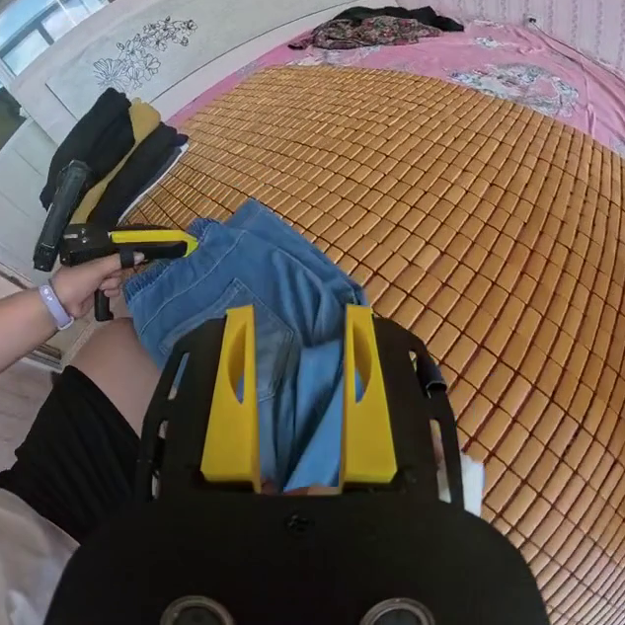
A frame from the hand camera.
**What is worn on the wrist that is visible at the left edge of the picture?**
A pale purple wristband

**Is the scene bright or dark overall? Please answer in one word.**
Bright

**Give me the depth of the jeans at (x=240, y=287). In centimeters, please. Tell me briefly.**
Looking through the camera, the jeans at (x=240, y=287) is about 30.2 centimeters away.

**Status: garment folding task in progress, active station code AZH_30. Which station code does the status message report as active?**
The active station code is AZH_30.

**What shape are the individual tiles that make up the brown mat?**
Small rectangles

